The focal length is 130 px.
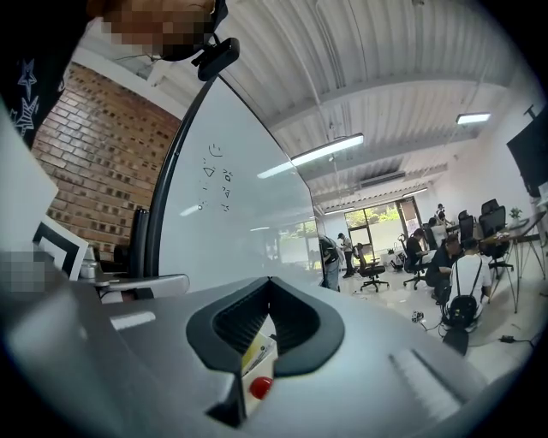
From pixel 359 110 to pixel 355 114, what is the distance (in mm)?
68

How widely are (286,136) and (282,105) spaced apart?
0.485m

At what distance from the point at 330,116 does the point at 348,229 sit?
10.709ft

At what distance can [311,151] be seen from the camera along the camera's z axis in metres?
1.598

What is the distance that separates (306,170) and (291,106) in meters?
1.452

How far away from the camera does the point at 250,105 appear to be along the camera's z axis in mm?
1235

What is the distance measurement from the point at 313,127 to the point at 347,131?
55.6cm

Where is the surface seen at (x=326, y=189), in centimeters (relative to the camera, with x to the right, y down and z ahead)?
(146.3, -72.3, 330.9)

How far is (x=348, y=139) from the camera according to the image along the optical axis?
1345 mm

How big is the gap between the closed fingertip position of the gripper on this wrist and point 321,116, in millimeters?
1791

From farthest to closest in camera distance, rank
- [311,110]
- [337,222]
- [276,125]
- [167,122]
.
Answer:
1. [337,222]
2. [276,125]
3. [311,110]
4. [167,122]

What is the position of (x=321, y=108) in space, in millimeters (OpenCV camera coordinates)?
(543, -1197, 1137)

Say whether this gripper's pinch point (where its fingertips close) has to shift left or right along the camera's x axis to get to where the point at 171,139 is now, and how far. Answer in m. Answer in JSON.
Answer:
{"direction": "left", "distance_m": 0.862}

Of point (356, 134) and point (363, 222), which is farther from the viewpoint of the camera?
point (363, 222)

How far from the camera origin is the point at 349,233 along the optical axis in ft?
11.925

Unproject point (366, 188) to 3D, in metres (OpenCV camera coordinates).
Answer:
(2.318, -0.678, 2.737)

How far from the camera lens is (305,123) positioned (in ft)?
4.992

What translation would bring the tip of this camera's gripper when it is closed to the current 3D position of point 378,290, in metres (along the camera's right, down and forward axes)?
(2.080, 1.408, 1.813)

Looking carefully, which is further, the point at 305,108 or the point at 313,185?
the point at 313,185

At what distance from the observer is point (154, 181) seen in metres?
0.730

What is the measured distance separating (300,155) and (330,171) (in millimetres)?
1083

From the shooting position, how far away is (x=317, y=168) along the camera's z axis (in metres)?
2.544

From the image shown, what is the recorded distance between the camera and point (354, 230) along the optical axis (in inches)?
141.12

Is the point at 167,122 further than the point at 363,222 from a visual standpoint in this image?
No

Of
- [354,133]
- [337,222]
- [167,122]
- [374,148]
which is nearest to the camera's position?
[167,122]

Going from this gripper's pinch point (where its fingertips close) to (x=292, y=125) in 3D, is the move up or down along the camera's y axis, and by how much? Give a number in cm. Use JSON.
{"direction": "up", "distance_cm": 129.6}

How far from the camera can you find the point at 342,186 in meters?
3.172
